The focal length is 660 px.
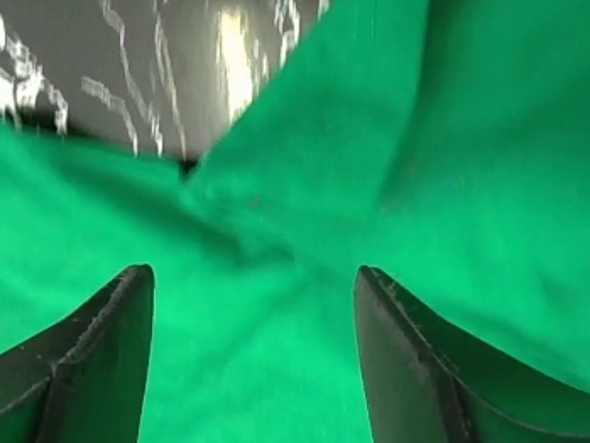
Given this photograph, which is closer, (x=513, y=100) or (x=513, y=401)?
(x=513, y=401)

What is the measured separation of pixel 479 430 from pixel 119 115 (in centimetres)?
20.2

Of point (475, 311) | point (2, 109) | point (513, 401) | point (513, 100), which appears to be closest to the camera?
point (513, 401)

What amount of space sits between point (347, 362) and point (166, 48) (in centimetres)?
12.5

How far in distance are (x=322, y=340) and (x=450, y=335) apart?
0.453ft

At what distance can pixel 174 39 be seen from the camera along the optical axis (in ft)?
0.70

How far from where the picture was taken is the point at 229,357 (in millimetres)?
270

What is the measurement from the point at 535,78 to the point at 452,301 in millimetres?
72

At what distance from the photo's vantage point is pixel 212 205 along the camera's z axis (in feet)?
0.75

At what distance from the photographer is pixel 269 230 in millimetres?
224

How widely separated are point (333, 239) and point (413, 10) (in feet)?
0.26

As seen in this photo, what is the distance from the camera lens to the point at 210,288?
0.26 m

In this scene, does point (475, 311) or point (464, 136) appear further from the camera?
point (475, 311)

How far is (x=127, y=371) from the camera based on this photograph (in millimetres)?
118

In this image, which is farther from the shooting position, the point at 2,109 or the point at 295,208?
the point at 2,109

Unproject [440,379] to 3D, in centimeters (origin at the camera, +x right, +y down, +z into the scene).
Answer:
(1.8, 2.0, 8.6)

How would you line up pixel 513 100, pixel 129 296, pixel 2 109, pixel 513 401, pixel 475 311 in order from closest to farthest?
pixel 513 401, pixel 129 296, pixel 513 100, pixel 475 311, pixel 2 109

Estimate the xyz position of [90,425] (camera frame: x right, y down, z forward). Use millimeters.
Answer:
(-29, 29, 93)

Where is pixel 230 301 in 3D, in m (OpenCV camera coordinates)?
(-0.025, 0.030, 0.253)

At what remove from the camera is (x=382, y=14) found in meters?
0.17

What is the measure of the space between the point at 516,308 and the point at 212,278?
111 millimetres

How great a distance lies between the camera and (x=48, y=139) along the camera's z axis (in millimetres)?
267

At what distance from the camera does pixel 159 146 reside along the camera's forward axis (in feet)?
0.78
